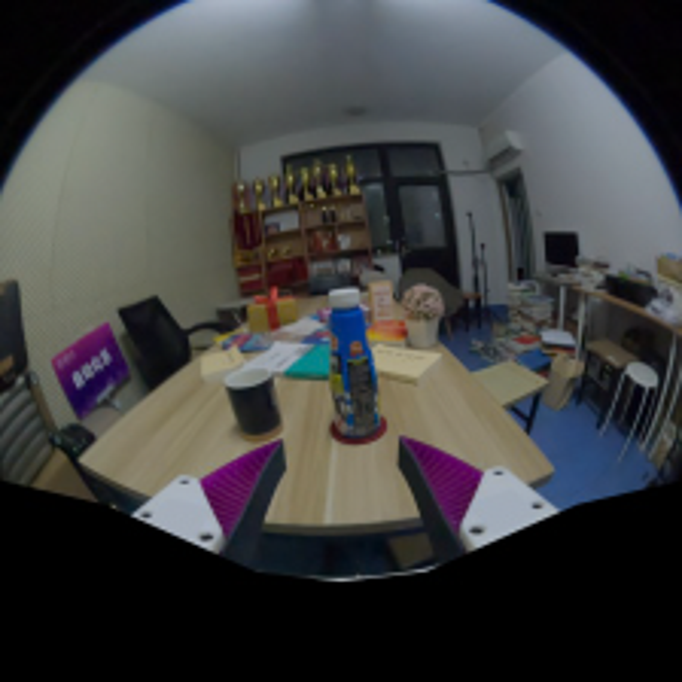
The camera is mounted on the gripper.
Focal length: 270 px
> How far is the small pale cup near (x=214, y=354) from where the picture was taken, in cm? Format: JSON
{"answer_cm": 81.5}
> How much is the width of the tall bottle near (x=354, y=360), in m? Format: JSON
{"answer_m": 0.056}
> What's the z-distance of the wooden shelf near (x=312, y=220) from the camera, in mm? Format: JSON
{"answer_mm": 3272}
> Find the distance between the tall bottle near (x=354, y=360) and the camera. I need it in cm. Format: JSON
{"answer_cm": 34.4}
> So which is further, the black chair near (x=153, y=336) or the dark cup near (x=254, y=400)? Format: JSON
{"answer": "black chair"}
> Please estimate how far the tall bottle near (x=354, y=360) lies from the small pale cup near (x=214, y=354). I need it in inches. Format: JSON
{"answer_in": 25.4}
